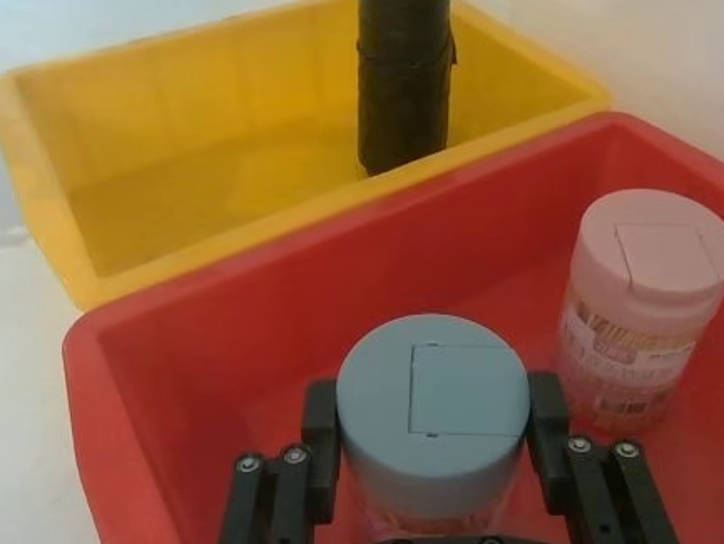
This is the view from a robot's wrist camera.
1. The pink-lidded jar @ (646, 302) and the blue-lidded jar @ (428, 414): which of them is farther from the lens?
the pink-lidded jar
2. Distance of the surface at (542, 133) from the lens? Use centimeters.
27.0 cm
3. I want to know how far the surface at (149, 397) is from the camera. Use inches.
8.7 in
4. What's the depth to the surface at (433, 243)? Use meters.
0.258 m
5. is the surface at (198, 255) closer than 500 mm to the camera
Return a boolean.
true
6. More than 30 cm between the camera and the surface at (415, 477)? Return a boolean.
false
